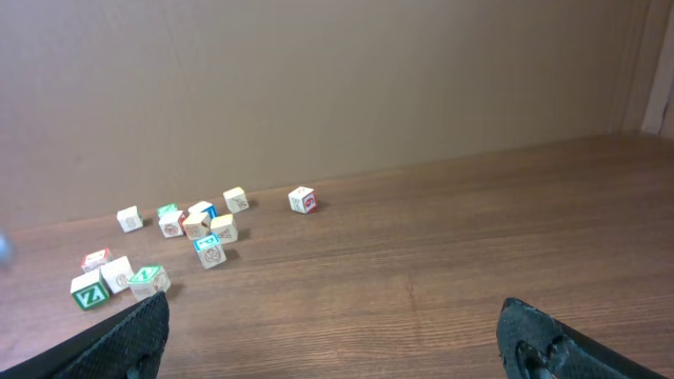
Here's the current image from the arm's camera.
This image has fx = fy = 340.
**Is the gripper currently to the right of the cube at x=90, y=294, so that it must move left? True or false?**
true

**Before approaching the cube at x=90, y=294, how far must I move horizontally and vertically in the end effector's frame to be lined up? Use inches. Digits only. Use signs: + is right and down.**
[-11.6, 8.4]

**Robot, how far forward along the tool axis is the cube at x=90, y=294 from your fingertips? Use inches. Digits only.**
9.6

